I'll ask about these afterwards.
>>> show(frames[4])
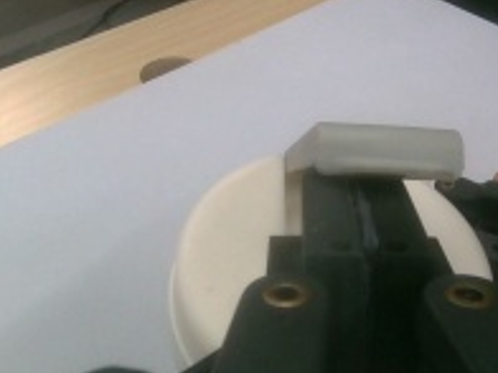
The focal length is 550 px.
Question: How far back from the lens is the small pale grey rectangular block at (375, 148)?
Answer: 92 millimeters

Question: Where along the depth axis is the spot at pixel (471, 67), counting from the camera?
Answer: 421 millimeters

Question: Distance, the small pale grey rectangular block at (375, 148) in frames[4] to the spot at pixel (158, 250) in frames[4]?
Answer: 205 millimeters

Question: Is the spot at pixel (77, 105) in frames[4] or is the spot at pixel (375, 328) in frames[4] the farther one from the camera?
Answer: the spot at pixel (77, 105) in frames[4]

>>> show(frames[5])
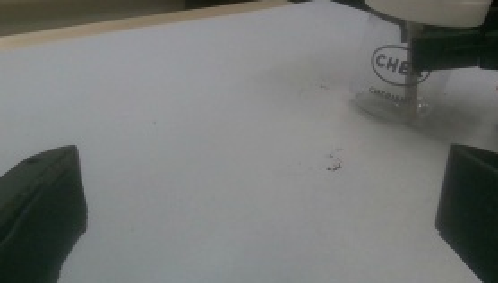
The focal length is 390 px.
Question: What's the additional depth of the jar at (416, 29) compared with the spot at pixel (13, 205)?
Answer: 216 millimeters

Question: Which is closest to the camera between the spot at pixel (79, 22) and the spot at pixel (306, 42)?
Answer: the spot at pixel (306, 42)

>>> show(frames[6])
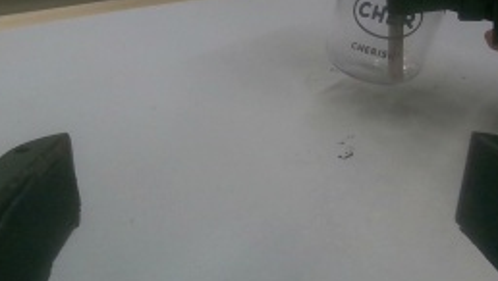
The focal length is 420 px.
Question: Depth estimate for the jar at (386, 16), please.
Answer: 267 millimeters

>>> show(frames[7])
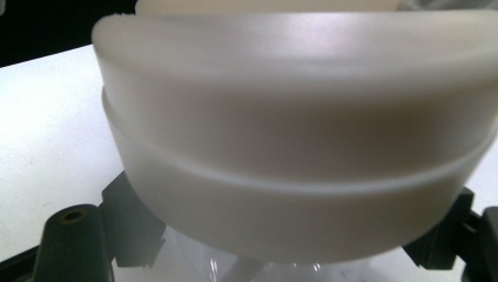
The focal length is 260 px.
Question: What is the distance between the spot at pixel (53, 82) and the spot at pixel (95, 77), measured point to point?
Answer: 43 millimeters

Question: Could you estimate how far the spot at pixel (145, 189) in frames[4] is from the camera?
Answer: 310 millimeters

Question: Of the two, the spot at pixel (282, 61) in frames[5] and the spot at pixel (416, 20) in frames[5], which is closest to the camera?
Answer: the spot at pixel (416, 20) in frames[5]

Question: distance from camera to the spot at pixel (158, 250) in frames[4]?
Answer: 282 millimeters

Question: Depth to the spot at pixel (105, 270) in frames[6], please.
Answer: 174 millimeters

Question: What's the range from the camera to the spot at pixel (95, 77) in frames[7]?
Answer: 296 millimeters

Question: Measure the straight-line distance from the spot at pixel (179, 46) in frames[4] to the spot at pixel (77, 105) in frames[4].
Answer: 104 millimeters

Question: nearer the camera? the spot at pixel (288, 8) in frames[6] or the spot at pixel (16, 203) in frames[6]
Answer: the spot at pixel (16, 203) in frames[6]

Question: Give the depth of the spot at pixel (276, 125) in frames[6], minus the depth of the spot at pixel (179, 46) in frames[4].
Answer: -167 millimeters

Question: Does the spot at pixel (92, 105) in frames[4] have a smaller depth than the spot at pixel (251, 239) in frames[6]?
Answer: no

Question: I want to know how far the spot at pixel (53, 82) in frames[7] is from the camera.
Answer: 284 millimeters

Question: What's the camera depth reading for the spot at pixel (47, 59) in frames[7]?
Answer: 339 millimeters

